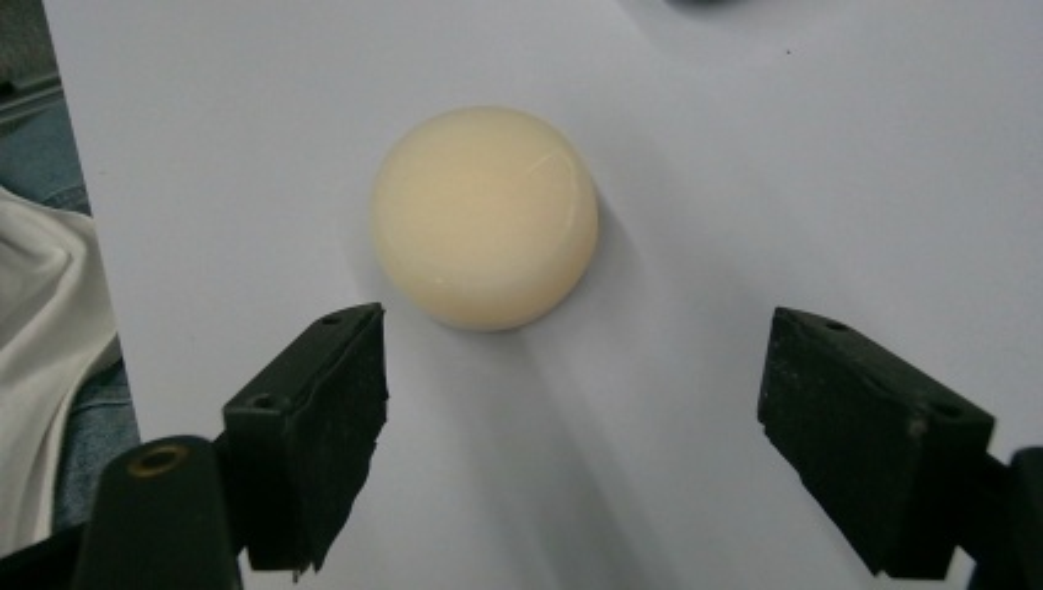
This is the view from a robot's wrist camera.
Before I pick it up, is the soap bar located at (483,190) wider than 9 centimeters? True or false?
false
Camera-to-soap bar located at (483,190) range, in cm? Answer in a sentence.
From the look of it, the soap bar located at (483,190) is 14.5 centimeters from the camera.
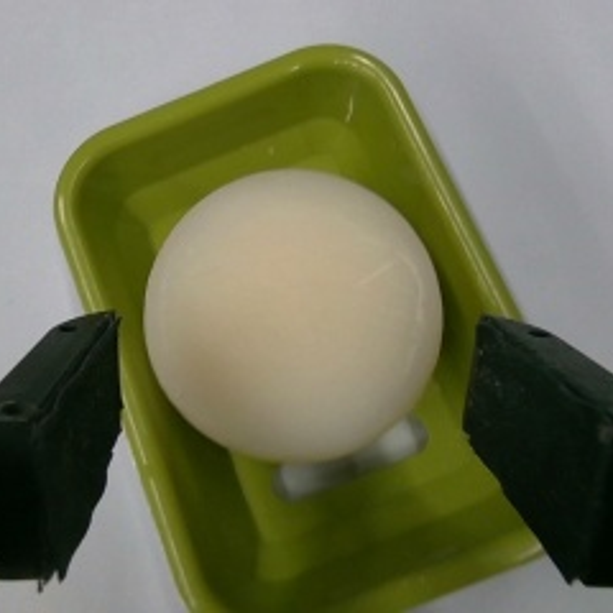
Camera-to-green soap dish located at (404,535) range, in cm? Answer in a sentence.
From the look of it, the green soap dish located at (404,535) is 13.0 centimeters from the camera.
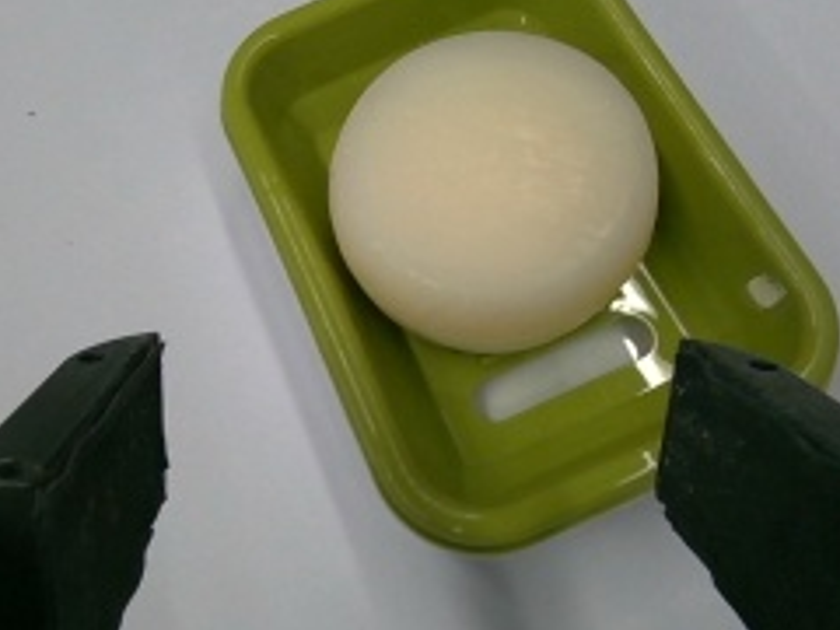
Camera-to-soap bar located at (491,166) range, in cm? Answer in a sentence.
From the look of it, the soap bar located at (491,166) is 14.3 centimeters from the camera.
